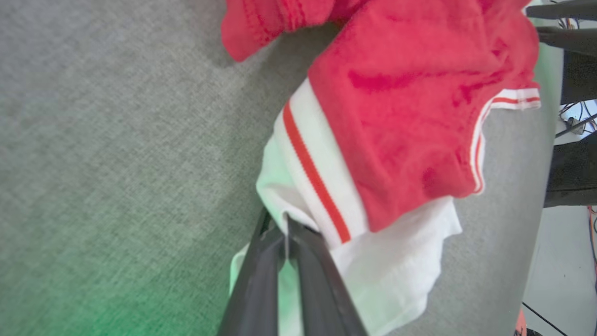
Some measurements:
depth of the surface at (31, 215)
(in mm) 73 mm
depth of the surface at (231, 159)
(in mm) 99 mm
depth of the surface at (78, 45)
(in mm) 83 mm
